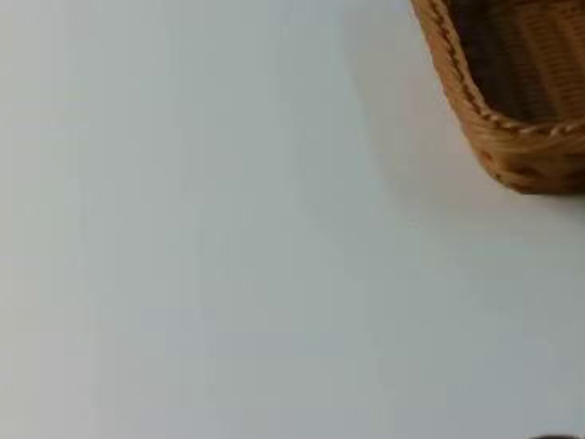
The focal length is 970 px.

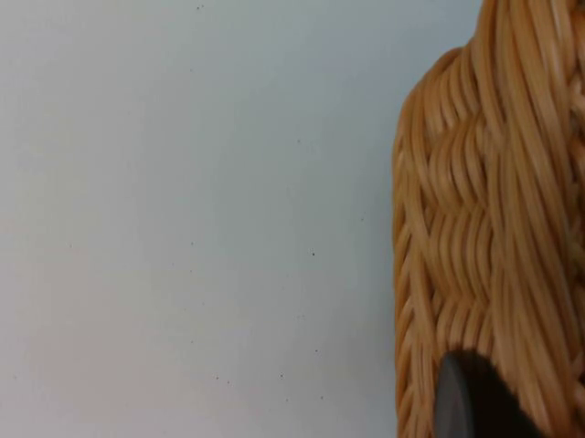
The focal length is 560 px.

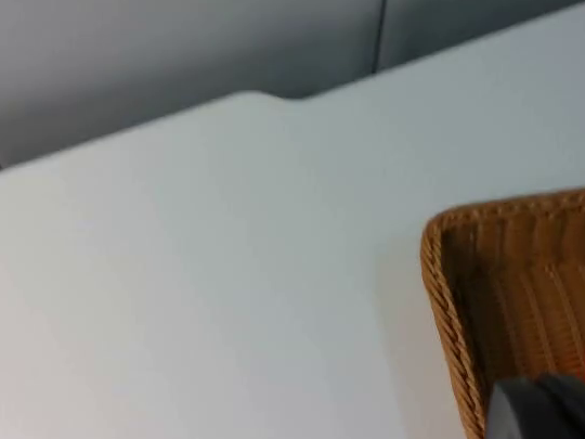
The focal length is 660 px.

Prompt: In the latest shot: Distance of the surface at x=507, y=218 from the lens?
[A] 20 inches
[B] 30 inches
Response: [A] 20 inches

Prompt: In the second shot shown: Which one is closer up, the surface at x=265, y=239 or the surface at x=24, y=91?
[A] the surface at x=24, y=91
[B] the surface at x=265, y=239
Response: [A] the surface at x=24, y=91

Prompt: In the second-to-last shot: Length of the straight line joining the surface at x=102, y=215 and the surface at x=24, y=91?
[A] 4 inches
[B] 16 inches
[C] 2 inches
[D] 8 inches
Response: [C] 2 inches

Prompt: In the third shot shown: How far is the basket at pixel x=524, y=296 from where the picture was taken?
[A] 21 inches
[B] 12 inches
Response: [A] 21 inches

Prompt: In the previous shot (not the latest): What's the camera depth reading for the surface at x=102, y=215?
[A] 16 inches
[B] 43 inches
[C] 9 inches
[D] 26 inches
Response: [C] 9 inches

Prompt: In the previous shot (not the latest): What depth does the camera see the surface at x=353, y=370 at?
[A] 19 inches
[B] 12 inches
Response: [B] 12 inches

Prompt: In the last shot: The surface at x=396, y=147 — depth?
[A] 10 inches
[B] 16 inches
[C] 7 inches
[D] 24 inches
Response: [D] 24 inches

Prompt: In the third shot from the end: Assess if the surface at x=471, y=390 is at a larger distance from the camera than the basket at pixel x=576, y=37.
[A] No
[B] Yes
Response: [A] No

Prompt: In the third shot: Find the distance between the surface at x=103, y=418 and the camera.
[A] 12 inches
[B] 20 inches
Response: [B] 20 inches

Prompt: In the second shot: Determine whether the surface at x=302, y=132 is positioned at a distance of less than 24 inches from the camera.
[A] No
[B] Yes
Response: [B] Yes

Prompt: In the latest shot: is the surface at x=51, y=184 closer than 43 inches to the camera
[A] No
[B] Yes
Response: [B] Yes

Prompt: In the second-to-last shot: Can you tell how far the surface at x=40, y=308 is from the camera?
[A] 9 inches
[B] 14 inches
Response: [A] 9 inches

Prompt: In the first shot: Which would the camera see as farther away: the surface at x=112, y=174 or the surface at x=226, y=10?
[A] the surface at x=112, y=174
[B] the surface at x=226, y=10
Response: [B] the surface at x=226, y=10

